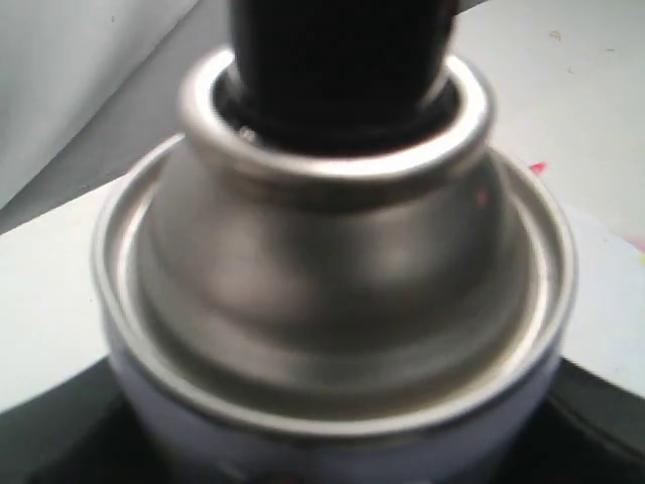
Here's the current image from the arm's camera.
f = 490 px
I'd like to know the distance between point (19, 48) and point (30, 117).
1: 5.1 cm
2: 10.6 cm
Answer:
2
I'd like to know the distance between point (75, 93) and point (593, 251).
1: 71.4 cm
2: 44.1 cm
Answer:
1
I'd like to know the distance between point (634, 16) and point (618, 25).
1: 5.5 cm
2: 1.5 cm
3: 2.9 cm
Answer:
3
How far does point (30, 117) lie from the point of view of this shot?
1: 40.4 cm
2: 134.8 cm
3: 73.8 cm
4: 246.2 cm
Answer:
3
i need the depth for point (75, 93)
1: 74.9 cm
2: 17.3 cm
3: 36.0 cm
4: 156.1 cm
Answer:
1
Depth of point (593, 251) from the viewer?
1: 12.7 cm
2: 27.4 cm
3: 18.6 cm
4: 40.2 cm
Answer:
4
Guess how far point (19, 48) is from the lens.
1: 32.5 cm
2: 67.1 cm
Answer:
2
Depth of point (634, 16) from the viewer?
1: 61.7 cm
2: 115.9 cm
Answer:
1
